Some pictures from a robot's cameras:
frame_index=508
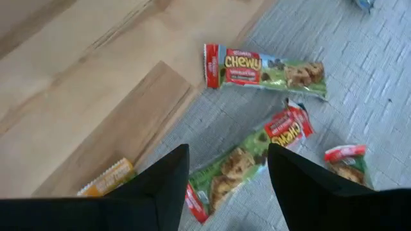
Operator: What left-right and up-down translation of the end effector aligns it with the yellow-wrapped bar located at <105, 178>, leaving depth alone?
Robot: 3.5 in left, 1.8 in down
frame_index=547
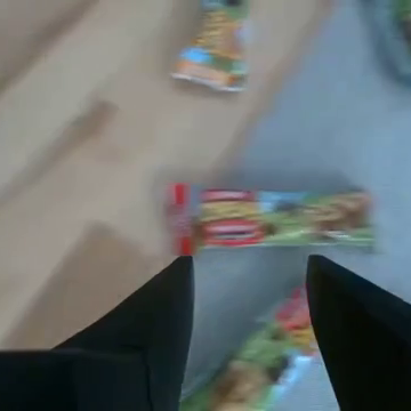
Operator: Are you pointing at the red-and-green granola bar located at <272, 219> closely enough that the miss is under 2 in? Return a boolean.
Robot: true
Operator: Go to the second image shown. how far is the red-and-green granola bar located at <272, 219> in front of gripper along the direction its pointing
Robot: 3.7 in
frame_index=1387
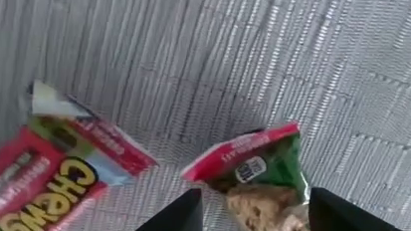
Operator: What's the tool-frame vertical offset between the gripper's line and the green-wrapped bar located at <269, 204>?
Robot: 0.2 in down
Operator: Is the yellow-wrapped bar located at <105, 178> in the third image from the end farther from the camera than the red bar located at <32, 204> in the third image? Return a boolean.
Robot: true
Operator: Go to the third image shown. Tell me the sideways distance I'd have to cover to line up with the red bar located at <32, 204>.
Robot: 2.7 in left
